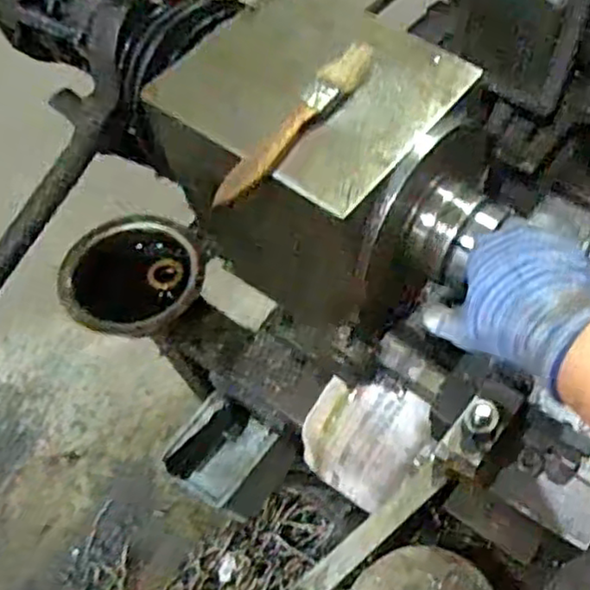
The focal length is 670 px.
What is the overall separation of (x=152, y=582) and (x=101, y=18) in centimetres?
105.9

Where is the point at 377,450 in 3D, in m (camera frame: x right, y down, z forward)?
(0.081, 0.147, 0.621)

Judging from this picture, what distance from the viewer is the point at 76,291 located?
705 millimetres

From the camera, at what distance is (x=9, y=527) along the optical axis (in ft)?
4.592

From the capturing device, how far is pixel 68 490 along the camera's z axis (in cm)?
144.6

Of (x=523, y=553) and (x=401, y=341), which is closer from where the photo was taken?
(x=523, y=553)

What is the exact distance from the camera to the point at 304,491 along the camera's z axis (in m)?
1.276

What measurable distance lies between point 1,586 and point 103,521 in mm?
195

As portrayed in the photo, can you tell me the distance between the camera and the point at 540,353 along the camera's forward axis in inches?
13.45

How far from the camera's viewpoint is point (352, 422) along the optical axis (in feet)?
2.071

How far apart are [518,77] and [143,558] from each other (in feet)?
3.621

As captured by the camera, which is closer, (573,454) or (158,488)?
(573,454)

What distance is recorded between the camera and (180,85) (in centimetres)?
47.6

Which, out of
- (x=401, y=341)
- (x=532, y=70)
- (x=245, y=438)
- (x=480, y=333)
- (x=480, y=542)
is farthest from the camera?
(x=245, y=438)

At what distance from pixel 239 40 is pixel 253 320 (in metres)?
0.318

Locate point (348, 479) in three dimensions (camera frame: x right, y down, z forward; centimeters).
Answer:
(5.5, 17.7, 63.5)

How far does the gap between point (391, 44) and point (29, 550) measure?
124.6 cm

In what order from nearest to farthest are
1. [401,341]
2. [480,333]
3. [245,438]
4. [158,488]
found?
[480,333] → [401,341] → [245,438] → [158,488]

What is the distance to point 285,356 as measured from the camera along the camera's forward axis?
689 mm

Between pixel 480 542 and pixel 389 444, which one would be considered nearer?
pixel 480 542

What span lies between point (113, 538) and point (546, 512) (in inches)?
43.89

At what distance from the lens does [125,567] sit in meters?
1.317

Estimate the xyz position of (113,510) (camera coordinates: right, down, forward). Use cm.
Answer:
(-32.7, 41.4, 136.8)
